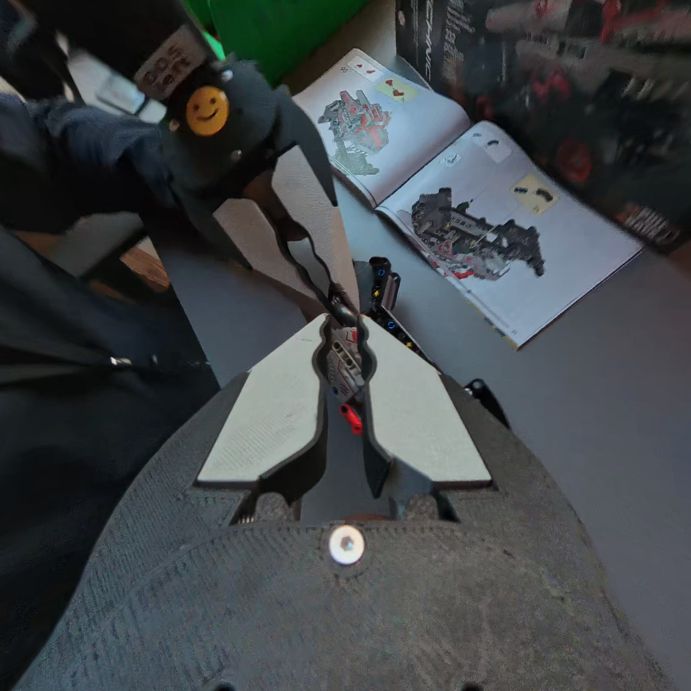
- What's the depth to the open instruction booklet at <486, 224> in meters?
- 0.265 m
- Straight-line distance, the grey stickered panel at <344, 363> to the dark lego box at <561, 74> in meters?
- 0.254 m
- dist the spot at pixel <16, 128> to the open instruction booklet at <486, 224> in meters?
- 0.455 m
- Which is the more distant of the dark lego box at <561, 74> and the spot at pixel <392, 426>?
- the dark lego box at <561, 74>
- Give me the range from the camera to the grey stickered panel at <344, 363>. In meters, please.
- 0.206 m
